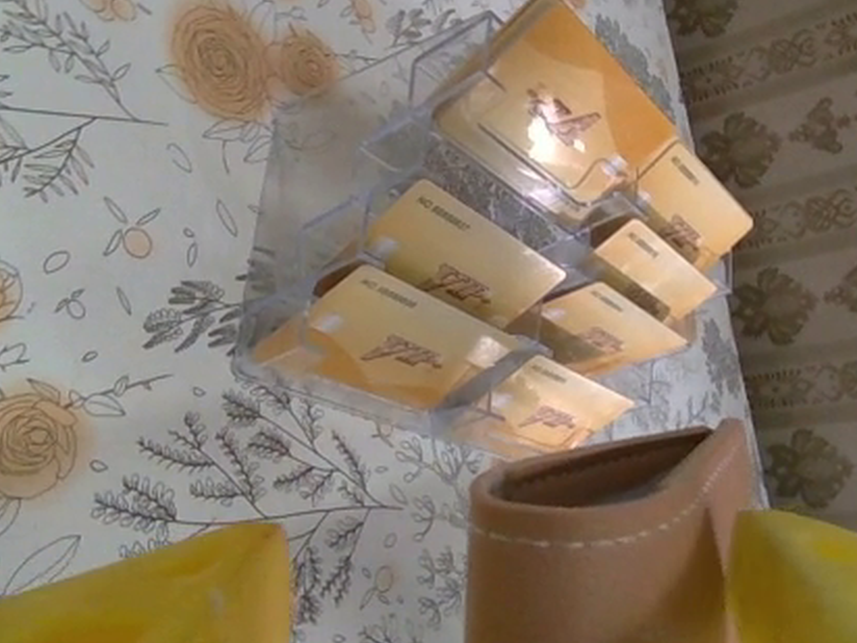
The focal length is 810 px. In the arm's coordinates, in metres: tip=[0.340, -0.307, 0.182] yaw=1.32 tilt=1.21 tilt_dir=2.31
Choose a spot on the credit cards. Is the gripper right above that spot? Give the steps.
Credit cards: at (448, 259)
Going straight down, the gripper lands at: (511, 556)
Error right in the image ≈ 0.111 m (measured parallel to the ground, though from here the point appears left of the landing spot)
Error up in the image ≈ 0.109 m
Image right, in the arm's axes = (cos(yaw), sin(yaw)) = (cos(1.32), sin(1.32)) = (0.248, 0.969)
Image up, in the arm's axes = (-sin(yaw), cos(yaw)) = (-0.969, 0.248)
Move = error right · image right + error up · image up = 0.111 · (0.248, 0.969) + 0.109 · (-0.969, 0.248) = (-0.078, 0.135) m
Goal = tip + move = (0.340, -0.307) + (-0.078, 0.135) = (0.262, -0.172) m
Length of the move = √((-0.078)² + 0.135²) = 0.156 m
Lined up (within 0.02 m)? 0.156 ≥ 0.02, so no
